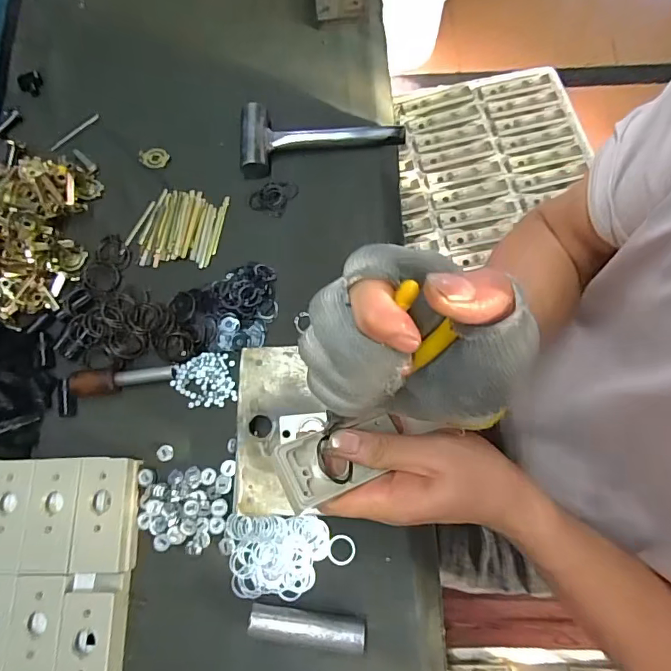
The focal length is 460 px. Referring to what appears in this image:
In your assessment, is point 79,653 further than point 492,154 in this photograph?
No

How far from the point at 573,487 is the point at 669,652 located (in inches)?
5.03

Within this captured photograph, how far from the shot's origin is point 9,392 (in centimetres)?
42.8

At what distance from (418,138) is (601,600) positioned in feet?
2.977

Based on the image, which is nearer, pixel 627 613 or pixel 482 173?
pixel 627 613

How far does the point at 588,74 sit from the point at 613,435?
1.579 metres

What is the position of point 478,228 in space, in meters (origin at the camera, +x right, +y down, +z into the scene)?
(0.283, -0.213, 0.932)

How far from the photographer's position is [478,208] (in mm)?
947

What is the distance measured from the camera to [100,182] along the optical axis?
0.513 meters

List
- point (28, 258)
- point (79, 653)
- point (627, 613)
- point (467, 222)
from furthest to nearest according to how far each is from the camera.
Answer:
1. point (467, 222)
2. point (28, 258)
3. point (79, 653)
4. point (627, 613)

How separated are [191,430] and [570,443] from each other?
1.103 ft

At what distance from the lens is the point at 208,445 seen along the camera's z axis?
0.430 metres

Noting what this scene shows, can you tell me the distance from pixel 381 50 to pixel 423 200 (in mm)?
414

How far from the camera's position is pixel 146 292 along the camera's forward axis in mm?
471

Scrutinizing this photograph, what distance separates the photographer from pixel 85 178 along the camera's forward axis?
508 mm

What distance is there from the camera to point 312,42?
0.566 metres

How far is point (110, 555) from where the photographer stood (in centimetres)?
38.6

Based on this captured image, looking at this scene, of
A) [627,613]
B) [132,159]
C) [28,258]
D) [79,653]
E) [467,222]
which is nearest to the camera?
[627,613]

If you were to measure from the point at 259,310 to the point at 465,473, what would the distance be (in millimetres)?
260

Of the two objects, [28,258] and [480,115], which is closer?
[28,258]

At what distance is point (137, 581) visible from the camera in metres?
0.397

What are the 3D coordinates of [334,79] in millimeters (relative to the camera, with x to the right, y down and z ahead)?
(-3, -294, 536)

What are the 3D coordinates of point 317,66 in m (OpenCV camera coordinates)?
(-0.023, -0.317, 0.549)
